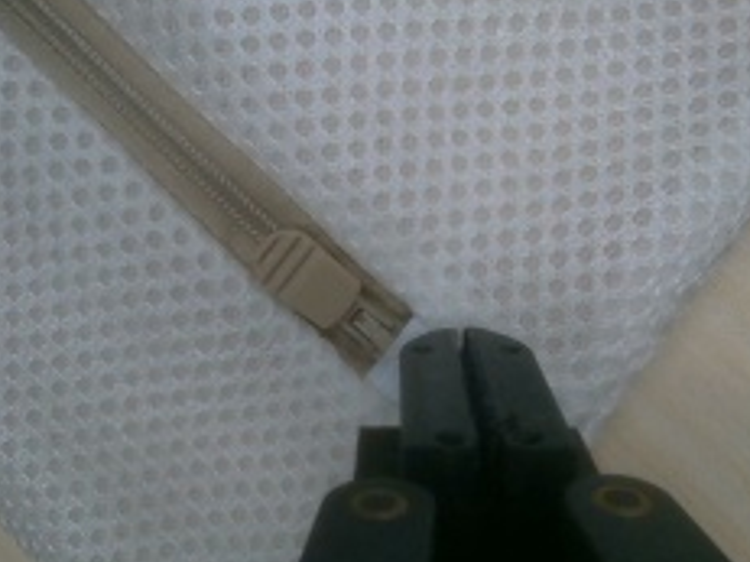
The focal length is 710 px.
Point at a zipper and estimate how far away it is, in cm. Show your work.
Location: (196, 167)
Edge pixels: (144, 164), (195, 110)
Size in pixels = √((195 - 144)² + (164 - 110)²) = 74 px
Real size ≈ 1.2 cm
Distance from the camera = focal length · real size / size in pixels = 710 · 1.2 / 74 = 11.5 cm
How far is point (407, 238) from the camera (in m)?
0.112
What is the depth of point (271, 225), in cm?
11.5
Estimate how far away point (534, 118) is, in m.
0.110
